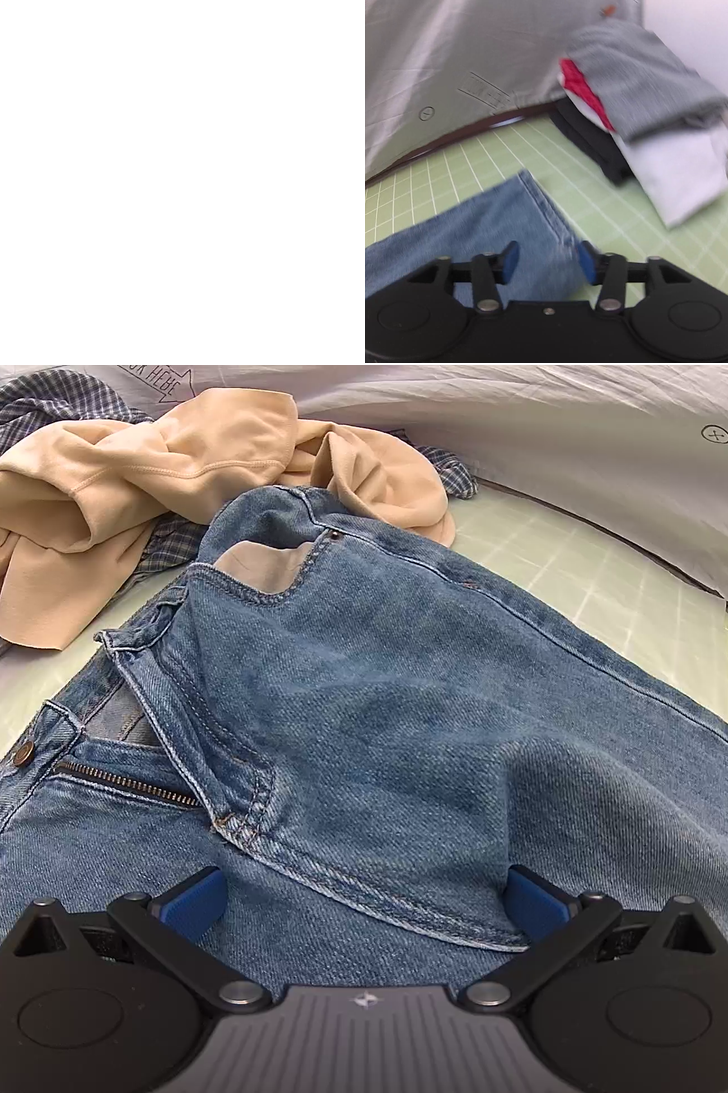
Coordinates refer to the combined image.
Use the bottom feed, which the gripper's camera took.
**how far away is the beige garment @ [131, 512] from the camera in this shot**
That's 225 mm.

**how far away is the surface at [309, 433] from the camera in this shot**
That's 267 mm.

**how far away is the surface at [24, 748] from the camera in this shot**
That's 153 mm.

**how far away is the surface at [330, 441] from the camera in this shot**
That's 249 mm.

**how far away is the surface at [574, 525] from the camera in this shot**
That's 338 mm.

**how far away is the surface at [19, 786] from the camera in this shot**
That's 146 mm.

